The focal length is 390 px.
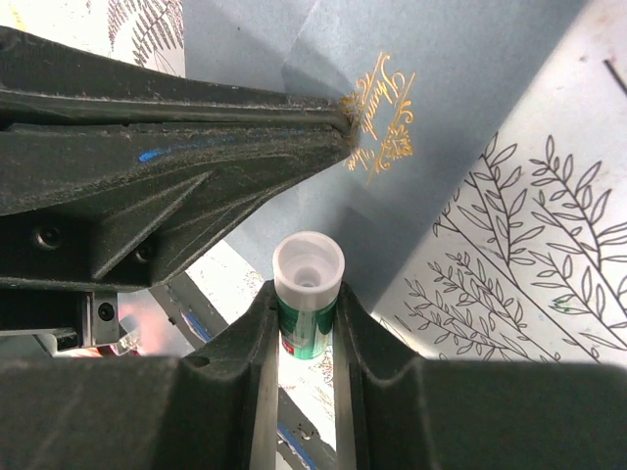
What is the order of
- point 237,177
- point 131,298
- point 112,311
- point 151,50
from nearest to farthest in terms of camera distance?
point 237,177
point 112,311
point 151,50
point 131,298

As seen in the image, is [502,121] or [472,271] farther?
[472,271]

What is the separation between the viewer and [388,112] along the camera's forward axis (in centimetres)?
9.8

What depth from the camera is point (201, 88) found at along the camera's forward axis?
8.9 cm

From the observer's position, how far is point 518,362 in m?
0.034

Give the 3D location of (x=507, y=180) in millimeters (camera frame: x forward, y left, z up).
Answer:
(86, -44, 13)

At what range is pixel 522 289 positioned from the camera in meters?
0.098

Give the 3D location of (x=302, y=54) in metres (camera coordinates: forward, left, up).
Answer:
(0.107, 0.003, 0.052)

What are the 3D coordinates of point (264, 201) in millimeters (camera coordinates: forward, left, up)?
(115, 15, 11)

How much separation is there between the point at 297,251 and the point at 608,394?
83mm

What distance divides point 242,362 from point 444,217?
64 millimetres

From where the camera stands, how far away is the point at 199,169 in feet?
0.304

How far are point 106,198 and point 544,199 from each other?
10.2 centimetres

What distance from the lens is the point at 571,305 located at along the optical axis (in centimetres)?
9.1

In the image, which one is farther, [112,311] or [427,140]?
[112,311]

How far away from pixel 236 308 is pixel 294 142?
170 millimetres

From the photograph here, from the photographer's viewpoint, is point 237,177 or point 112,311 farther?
point 112,311

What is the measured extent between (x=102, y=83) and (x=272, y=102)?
0.037m

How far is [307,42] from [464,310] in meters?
0.089

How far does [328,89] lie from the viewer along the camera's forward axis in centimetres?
10.7

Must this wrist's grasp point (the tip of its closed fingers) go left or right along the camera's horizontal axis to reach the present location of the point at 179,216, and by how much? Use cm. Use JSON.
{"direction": "left", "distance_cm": 4.0}

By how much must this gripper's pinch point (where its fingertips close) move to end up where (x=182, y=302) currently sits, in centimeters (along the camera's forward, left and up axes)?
(17.8, 11.0, -3.4)

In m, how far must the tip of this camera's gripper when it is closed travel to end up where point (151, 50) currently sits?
0.119

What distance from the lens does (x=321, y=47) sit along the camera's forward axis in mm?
102

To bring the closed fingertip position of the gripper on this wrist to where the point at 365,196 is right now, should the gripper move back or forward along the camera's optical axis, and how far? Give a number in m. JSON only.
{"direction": "back", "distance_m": 0.030}

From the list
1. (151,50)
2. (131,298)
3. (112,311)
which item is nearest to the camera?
(112,311)

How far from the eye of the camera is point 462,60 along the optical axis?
0.080m
